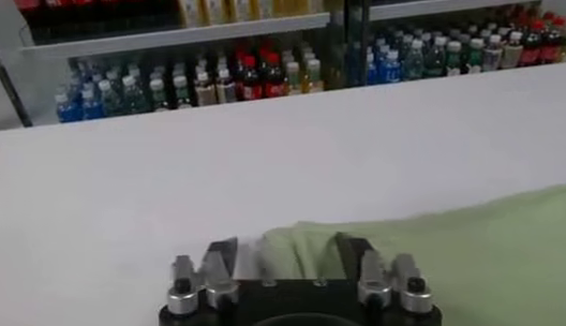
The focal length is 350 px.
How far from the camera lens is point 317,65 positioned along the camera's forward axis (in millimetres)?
1151

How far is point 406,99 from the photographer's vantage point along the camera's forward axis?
40.9 cm

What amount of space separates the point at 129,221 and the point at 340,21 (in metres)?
0.93

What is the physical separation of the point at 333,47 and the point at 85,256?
1006 mm

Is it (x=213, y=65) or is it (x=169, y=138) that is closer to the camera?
(x=169, y=138)

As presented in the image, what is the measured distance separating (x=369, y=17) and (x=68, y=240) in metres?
1.07

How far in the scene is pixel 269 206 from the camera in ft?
0.90

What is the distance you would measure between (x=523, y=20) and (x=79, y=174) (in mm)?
1501

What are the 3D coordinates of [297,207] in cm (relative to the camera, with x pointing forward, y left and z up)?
(27.3, -1.1, -3.4)

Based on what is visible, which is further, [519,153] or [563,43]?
[563,43]

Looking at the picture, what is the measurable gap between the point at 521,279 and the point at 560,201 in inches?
3.45

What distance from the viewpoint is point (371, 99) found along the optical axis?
1.355ft

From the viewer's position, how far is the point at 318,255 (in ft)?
0.77

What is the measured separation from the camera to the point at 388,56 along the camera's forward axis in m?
1.20

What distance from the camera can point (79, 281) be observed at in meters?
0.22

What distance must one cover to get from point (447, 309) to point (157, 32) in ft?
3.34

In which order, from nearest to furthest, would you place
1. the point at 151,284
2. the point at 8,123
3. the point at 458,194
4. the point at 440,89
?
the point at 151,284 < the point at 458,194 < the point at 440,89 < the point at 8,123

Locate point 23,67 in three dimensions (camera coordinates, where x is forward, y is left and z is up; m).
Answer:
(0.979, 0.753, 0.278)

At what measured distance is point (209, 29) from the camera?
1.01 meters

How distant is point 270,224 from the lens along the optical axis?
0.26 meters

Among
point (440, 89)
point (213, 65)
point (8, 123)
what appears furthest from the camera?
point (8, 123)

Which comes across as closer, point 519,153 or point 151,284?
point 151,284

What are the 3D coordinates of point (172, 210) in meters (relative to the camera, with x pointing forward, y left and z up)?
(0.273, 0.087, -0.037)
